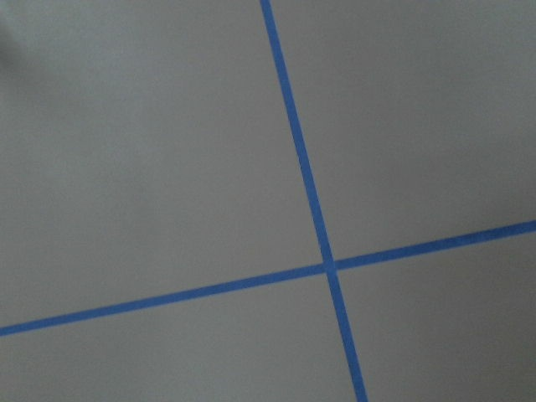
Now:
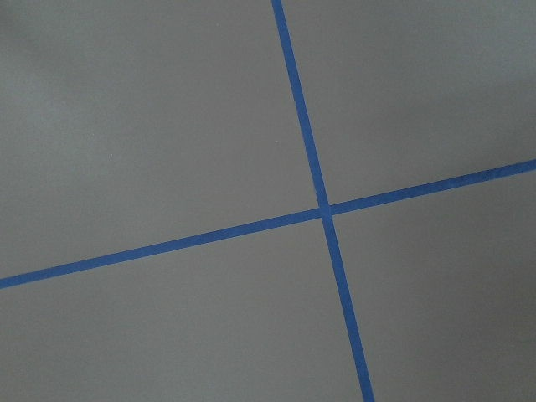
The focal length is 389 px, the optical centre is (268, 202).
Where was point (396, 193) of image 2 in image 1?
[403, 249]
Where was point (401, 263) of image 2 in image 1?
[407, 321]
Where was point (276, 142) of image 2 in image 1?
[281, 196]
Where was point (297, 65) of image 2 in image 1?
[302, 118]
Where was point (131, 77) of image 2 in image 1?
[143, 131]
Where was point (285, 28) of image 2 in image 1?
[290, 80]
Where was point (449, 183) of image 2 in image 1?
[458, 240]
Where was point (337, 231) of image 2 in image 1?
[342, 287]
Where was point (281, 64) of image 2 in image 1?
[286, 118]
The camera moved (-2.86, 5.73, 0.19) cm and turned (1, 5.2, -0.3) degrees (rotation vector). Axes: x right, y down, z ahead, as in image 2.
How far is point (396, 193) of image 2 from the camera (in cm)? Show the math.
Same point in image 1: (403, 249)
Lens distortion: small
Corrected for the turn = (403, 249) rotated by (-1, -5.2, 0.3) degrees = (365, 255)
Shift in y = 255 - 193 = 62 px
Pixels from centre = 255 - 202 = 53 px
Depth = (focal length · move down - pixels from centre · move ahead) / shift = (389 · 5.73 - 53 · 0.19) / 62 = (2228.97 - 10.07) / 62 = 2218.9 / 62 = 35.8 cm
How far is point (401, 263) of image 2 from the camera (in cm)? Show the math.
Same point in image 1: (407, 321)
Lens distortion: small
Corrected for the turn = (407, 321) rotated by (-1, -5.2, 0.3) degrees = (368, 326)
Shift in y = 326 - 263 = 63 px
Pixels from centre = 326 - 202 = 124 px
Depth = (focal length · move down - pixels from centre · move ahead) / shift = (389 · 5.73 - 124 · 0.19) / 63 = (2228.97 - 23.56) / 63 = 2205.41 / 63 = 35.0 cm
